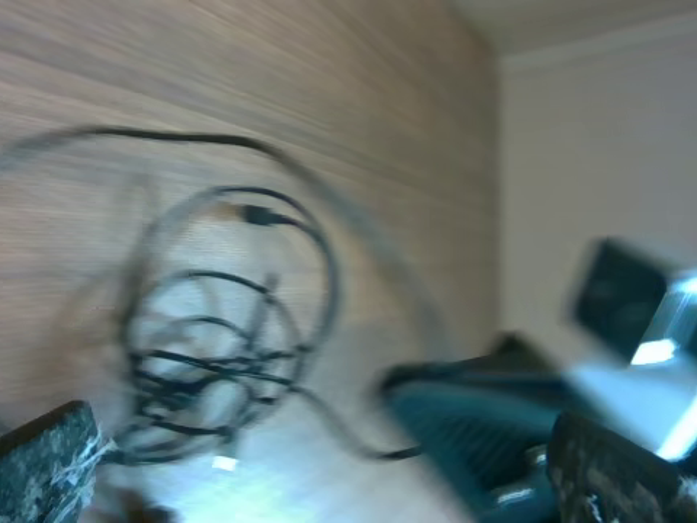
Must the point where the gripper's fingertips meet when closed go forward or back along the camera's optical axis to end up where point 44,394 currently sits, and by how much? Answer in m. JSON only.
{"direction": "forward", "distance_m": 0.118}

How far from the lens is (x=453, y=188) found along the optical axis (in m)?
0.617

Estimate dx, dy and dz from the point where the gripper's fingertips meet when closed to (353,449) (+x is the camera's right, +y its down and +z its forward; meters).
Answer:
(0.009, 0.137, 0.332)

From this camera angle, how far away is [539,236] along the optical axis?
0.761 m

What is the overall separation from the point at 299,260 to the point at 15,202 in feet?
0.650

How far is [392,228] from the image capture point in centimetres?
48.4

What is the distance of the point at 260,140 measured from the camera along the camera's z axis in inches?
13.00

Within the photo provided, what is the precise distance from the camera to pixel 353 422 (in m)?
0.427

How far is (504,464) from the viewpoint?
168 mm

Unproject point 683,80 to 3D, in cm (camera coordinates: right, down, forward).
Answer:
(45.1, -24.4, 65.0)

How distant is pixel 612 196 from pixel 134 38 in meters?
0.676

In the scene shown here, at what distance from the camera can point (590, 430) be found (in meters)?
0.085

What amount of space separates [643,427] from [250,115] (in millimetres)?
280

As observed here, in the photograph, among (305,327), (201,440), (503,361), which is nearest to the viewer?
(503,361)

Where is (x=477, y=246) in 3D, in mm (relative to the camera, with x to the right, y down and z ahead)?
(183, -22, 684)

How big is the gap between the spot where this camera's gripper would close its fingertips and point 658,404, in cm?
13.7

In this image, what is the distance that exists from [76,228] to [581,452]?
23.0cm

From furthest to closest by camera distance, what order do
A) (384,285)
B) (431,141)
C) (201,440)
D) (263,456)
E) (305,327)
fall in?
1. (431,141)
2. (384,285)
3. (305,327)
4. (263,456)
5. (201,440)

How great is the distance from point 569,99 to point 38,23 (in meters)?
0.720

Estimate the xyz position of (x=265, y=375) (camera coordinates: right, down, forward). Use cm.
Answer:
(-6.0, 8.1, 33.4)

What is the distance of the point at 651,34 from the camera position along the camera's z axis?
668 mm

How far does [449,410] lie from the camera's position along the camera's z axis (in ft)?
0.532

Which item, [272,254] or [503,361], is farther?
[272,254]

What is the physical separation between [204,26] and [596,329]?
0.275 m

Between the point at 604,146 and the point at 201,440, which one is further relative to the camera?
the point at 604,146

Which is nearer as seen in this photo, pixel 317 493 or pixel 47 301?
pixel 47 301

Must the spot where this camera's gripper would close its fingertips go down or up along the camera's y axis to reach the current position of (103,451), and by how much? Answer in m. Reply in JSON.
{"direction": "down", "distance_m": 0.064}
